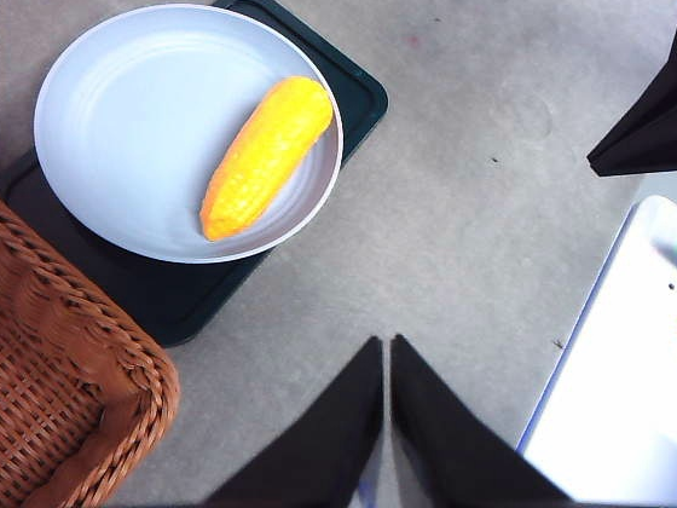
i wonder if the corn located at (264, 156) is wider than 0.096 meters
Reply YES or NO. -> NO
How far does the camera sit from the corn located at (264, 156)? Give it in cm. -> Looks like 37.4 centimeters.
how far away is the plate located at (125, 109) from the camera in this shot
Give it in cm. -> Looks like 40.0 centimeters.
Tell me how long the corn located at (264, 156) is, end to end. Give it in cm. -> Estimated 14.0 centimeters.
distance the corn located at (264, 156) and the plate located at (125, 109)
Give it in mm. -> 115 millimeters or so.
